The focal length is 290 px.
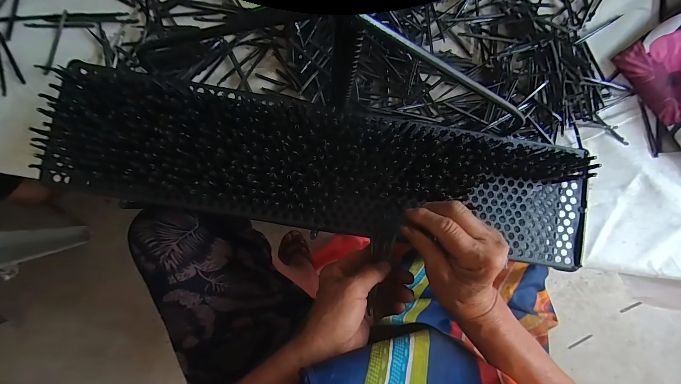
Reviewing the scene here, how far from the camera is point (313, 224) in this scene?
323 millimetres

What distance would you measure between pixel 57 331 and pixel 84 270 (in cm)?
19.7

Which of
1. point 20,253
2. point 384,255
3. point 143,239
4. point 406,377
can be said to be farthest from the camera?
point 20,253

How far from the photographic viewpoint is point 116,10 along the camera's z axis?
399 mm

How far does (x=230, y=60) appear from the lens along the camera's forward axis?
401 mm

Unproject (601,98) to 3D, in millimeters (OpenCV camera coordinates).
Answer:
(381, -135, 420)

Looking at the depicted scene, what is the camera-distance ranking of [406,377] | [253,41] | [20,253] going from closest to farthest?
[406,377] < [253,41] < [20,253]

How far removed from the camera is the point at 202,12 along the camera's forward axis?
407 millimetres

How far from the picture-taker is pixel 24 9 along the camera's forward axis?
0.392 meters

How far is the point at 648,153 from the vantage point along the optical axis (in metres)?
0.427

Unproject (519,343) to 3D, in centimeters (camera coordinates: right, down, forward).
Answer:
(16.8, 14.2, 27.1)

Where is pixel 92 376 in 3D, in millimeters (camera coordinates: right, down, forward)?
(-830, 618, 964)

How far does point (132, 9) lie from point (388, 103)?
1.246ft

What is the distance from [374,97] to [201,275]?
0.331m

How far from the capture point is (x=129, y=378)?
3.332 feet

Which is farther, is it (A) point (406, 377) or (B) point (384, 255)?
(B) point (384, 255)

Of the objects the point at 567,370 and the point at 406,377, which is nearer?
the point at 406,377

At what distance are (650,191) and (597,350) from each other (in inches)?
35.52

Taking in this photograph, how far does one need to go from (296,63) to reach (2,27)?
1.299 ft

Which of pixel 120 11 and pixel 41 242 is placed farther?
pixel 41 242

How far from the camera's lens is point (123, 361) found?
1020 mm

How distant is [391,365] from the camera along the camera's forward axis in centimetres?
23.4

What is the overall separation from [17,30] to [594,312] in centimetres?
157.9
